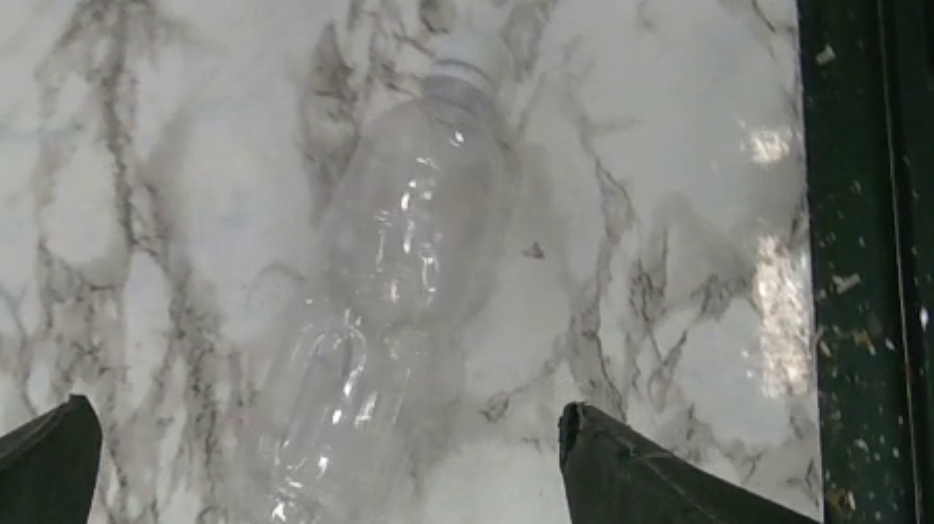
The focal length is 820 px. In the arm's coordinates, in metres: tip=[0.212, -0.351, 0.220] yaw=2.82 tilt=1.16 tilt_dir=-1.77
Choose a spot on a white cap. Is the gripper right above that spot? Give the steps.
White cap: pixel (475, 57)
Where the gripper would land: (480, 494)
Offset right in the image ≈ 0.007 m
Offset up in the image ≈ 0.196 m
Image right, in the arm's axes = (cos(yaw), sin(yaw)) = (cos(2.82), sin(2.82)) = (-0.949, 0.316)
Image up, in the arm's axes = (-sin(yaw), cos(yaw)) = (-0.316, -0.949)
Move = offset right × image right + offset up × image up = 0.007 × (-0.949, 0.316) + 0.196 × (-0.316, -0.949) = (-0.069, -0.184) m
Goal = tip + move = (0.212, -0.351) + (-0.069, -0.184) = (0.143, -0.535) m
Distance to move = √((-0.069)² + (-0.184)²) = 0.197 m
Lined up (within 0.02 m)? 0.197 ≥ 0.02, so no
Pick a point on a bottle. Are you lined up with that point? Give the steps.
Bottle: pixel (414, 217)
Where the gripper would land: (480, 494)
Offset right in the image ≈ -0.024 m
Offset up in the image ≈ 0.122 m
Image right, in the arm's axes = (cos(yaw), sin(yaw)) = (cos(2.82), sin(2.82)) = (-0.949, 0.316)
Image up, in the arm's axes = (-sin(yaw), cos(yaw)) = (-0.316, -0.949)
Move = offset right × image right + offset up × image up = -0.024 × (-0.949, 0.316) + 0.122 × (-0.316, -0.949) = (-0.016, -0.123) m
Goal = tip + move = (0.212, -0.351) + (-0.016, -0.123) = (0.196, -0.474) m
Distance to move = √((-0.016)² + (-0.123)²) = 0.124 m
Lined up (within 0.02 m)? 0.124 ≥ 0.02, so no
